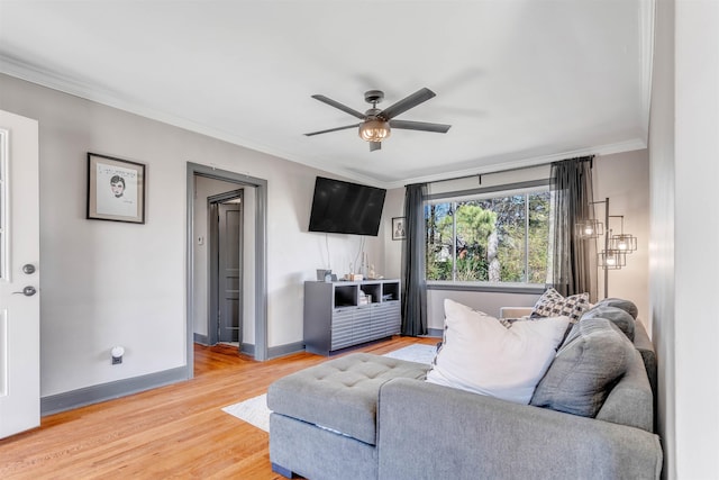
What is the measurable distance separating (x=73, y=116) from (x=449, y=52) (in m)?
2.82

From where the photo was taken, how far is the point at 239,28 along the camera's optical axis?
2174mm

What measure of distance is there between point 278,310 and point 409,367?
255cm

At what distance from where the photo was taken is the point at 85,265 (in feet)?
9.48

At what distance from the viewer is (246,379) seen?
3533 mm

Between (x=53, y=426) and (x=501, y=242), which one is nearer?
(x=53, y=426)

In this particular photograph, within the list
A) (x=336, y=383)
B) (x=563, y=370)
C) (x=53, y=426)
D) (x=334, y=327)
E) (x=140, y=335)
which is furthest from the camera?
(x=334, y=327)

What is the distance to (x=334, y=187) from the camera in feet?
16.4

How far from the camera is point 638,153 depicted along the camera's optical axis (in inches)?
162

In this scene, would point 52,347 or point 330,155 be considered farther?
point 330,155

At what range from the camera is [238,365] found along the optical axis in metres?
4.01

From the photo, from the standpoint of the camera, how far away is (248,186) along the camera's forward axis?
438cm

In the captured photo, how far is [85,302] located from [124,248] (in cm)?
50

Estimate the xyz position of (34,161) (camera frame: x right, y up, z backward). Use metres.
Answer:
(-2.14, 0.52, -2.45)

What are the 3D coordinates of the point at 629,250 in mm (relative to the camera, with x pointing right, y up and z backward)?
(2816, -105, -3883)

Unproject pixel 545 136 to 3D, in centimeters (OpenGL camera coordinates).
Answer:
(197, 109, -394)

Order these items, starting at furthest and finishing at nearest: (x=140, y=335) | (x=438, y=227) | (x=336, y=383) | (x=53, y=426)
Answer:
(x=438, y=227)
(x=140, y=335)
(x=53, y=426)
(x=336, y=383)

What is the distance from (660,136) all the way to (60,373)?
13.1ft

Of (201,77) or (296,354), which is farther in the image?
(296,354)

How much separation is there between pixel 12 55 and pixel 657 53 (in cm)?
374

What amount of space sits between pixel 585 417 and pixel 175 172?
3564 millimetres

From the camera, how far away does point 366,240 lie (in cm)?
588

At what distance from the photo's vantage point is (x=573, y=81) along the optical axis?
274 centimetres
